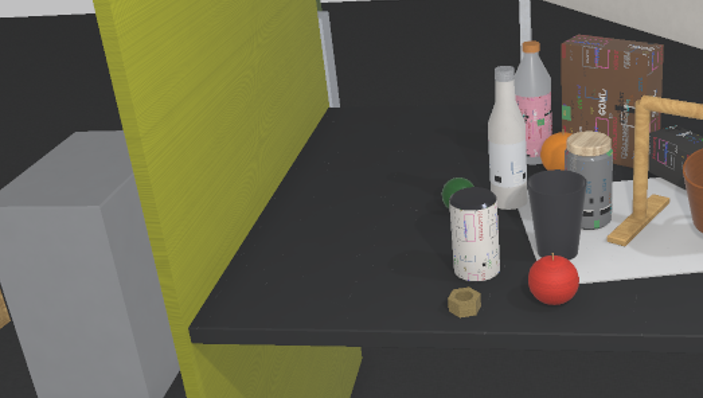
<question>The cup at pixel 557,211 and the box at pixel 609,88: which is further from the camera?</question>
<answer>box</answer>
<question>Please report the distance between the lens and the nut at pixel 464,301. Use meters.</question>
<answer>1.13</answer>
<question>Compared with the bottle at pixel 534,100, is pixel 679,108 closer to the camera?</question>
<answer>Yep.</answer>
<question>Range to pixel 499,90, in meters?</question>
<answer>1.31</answer>
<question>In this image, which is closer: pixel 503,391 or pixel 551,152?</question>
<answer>pixel 551,152</answer>
